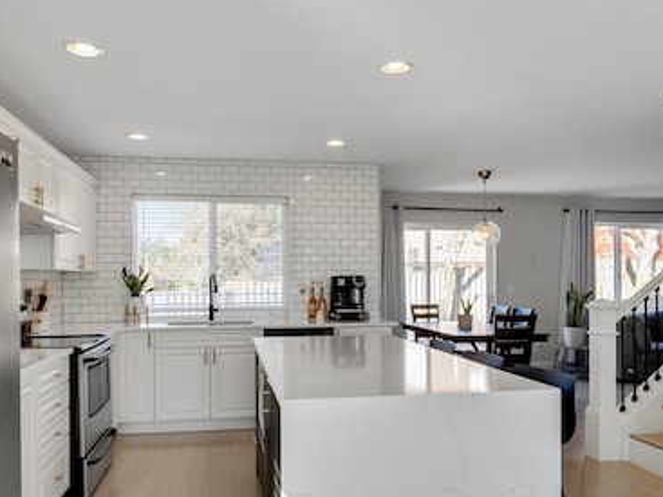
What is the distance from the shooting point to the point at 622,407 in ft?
12.6

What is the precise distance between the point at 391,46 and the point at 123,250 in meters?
3.20

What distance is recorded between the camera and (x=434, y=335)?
513cm

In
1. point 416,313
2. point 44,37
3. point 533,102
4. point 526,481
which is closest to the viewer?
point 526,481

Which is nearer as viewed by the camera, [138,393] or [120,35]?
[120,35]

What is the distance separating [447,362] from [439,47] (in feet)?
4.97

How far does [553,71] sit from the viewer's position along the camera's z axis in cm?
305

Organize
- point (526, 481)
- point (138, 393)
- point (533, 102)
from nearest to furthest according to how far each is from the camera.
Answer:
point (526, 481) → point (533, 102) → point (138, 393)

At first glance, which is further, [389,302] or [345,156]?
[389,302]

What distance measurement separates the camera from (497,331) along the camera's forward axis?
477 cm

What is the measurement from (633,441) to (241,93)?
349 centimetres

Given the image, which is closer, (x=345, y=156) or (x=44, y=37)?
(x=44, y=37)

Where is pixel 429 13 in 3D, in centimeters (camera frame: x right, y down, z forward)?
(41, -98, 237)

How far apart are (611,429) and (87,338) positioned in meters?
3.63

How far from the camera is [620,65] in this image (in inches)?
118

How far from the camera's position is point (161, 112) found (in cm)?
363

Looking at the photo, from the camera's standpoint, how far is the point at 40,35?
8.15ft

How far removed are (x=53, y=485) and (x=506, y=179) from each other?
5525mm

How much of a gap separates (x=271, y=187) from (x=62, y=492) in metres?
3.12

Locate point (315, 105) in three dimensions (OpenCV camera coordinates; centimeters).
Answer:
(-11, -91, 356)

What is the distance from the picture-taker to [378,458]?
1.66 m

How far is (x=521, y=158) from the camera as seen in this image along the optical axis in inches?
208

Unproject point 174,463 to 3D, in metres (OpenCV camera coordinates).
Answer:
(-1.10, 1.51, 3.61)
